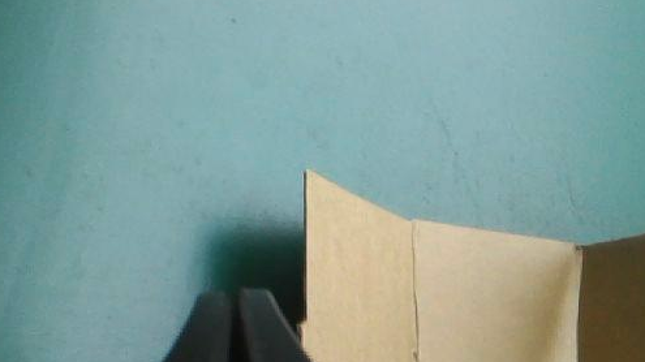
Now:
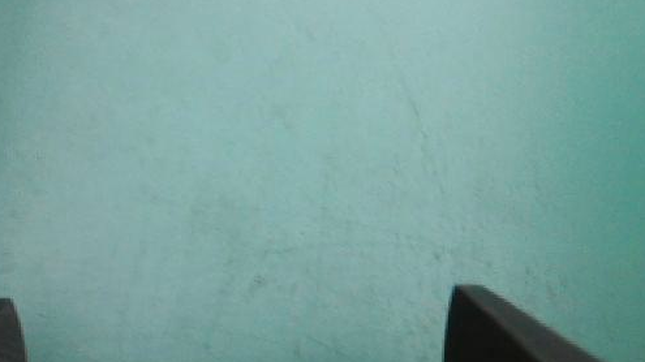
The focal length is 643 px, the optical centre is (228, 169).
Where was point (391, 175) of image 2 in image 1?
[424, 189]
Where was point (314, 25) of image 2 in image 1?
[344, 53]
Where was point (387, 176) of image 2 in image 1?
[420, 191]
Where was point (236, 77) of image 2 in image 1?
[273, 103]
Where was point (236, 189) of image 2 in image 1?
[277, 205]
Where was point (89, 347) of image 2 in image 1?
[148, 348]
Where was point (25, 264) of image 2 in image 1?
[90, 274]
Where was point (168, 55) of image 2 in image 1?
[211, 85]
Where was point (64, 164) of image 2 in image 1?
[121, 184]
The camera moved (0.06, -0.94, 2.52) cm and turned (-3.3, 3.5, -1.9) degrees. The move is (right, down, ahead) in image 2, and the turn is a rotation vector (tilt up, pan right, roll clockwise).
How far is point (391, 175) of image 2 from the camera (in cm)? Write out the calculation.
Match in image 1: (424, 189)
Lens distortion: small
Without the rotation = (424, 189) rotated by (3.3, -3.5, 1.9) degrees = (382, 158)
Shift in y = 158 - 175 = -17 px
Pixels from centre = 158 - 169 = -11 px
Depth = (focal length * move down - pixels from centre * move ahead) / shift = (643 * (-0.94) - (-11) * 2.52) / (-17) = (-604.42 - (-27.72)) / (-17) = -576.7 / (-17) = 33.9 cm
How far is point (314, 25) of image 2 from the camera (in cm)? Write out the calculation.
Match in image 1: (344, 53)
Lens distortion: small
Without the rotation = (344, 53) rotated by (3.3, -3.5, 1.9) degrees = (309, 19)
Shift in y = 19 - 25 = -6 px, too small to triangulate
Depth by eye ≈ 34.1 cm
